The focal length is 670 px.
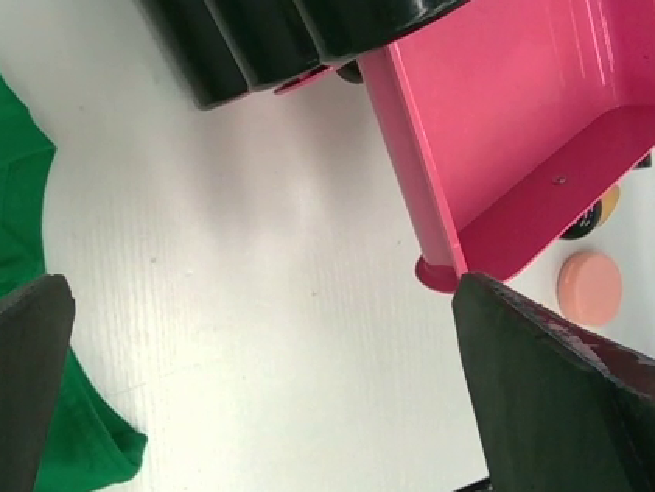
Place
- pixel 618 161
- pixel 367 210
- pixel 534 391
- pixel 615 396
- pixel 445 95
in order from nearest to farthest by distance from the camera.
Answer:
1. pixel 615 396
2. pixel 534 391
3. pixel 445 95
4. pixel 618 161
5. pixel 367 210

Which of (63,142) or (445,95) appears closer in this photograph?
(445,95)

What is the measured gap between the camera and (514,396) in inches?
4.62

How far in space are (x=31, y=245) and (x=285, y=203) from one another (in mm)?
143

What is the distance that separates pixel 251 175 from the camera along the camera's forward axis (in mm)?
376

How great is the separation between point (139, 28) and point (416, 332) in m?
0.254

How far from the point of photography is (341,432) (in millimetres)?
417

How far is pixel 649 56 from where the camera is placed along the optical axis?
1.099ft

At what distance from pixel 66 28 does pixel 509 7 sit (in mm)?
211

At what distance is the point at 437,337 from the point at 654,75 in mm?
206

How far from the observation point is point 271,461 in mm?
391

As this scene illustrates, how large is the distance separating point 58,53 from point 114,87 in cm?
3.2

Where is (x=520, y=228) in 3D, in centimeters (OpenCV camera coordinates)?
(8.0, -0.8, 29.0)

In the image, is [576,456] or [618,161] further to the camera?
[618,161]

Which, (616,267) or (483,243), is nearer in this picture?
(483,243)

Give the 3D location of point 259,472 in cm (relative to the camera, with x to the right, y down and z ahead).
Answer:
(-4.0, 12.8, 38.7)

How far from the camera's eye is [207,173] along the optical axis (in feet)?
1.187

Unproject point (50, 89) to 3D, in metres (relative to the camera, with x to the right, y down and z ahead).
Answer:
(-0.136, -0.076, 0.314)

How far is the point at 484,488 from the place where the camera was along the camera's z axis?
1.587 ft

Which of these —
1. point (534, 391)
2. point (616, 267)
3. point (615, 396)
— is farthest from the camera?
point (616, 267)

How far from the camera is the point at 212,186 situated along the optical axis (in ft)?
1.193

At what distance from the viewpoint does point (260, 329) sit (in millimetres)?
383

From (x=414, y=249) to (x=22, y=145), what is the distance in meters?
0.250
